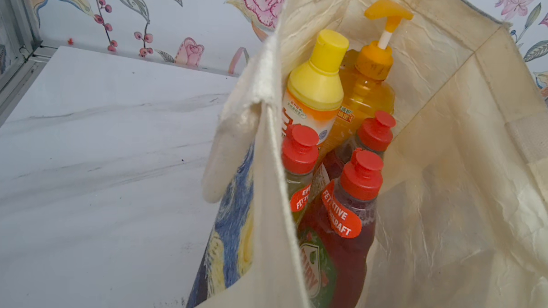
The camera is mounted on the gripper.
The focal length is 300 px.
Say which is more distant from the camera: the red cap at <361, 181> or the yellow-capped bottle at <313, 90>.
a) the red cap b) the yellow-capped bottle
b)
Quick one: is the red cap at <361, 181> under 4.7 cm wide?
a) Yes b) No
a)
Please report the distance between the lens and the yellow cap at <332, 43>.
a) 25 cm b) 10 cm c) 15 cm d) 40 cm
a)
Estimate how far the yellow-capped bottle at <313, 90> lies from the yellow cap at <332, 43> in the physical scene.
a) 4 cm b) 7 cm
a)
